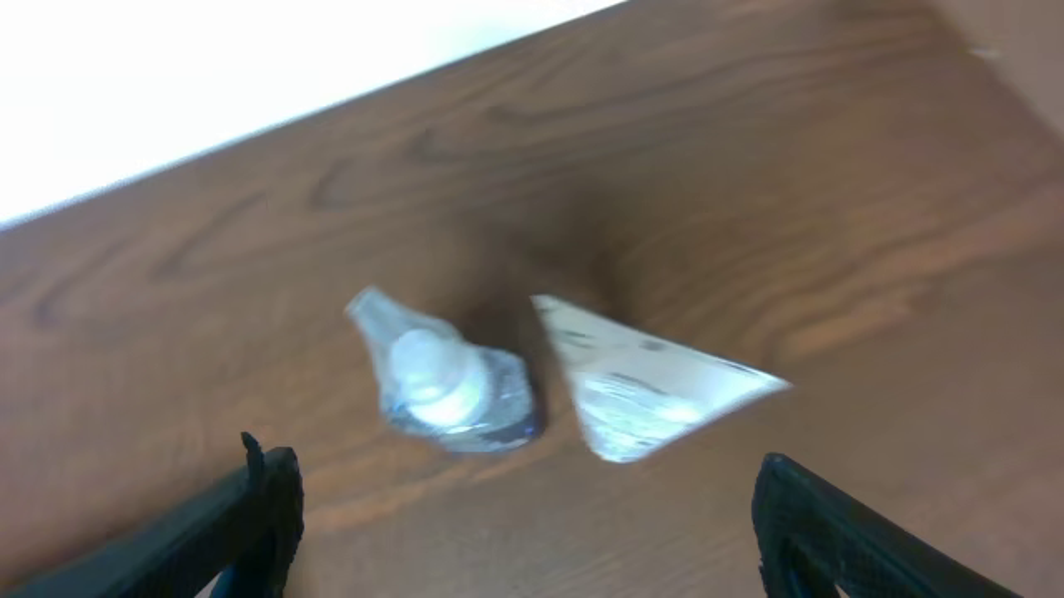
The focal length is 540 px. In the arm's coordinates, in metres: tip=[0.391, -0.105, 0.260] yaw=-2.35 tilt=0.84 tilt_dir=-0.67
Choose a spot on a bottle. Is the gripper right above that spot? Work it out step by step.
Bottle: pixel (456, 391)
Spot straight below the gripper: (578, 516)
Error right in the image ≈ -0.045 m
Error up in the image ≈ 0.047 m
Image right, in the arm's axes = (cos(yaw), sin(yaw)) = (cos(-2.35), sin(-2.35)) = (-0.703, -0.711)
Image up, in the arm's axes = (-sin(yaw), cos(yaw)) = (0.711, -0.703)
Move = error right × image right + error up × image up = -0.045 × (-0.703, -0.711) + 0.047 × (0.711, -0.703) = (0.065, -0.001) m
New position = tip + move = (0.391, -0.105) + (0.065, -0.001) = (0.456, -0.106) m
Length of the move = √(0.065² + (-0.001)²) = 0.065 m
Lined up (within 0.02 m)? 0.065 ≥ 0.02, so no
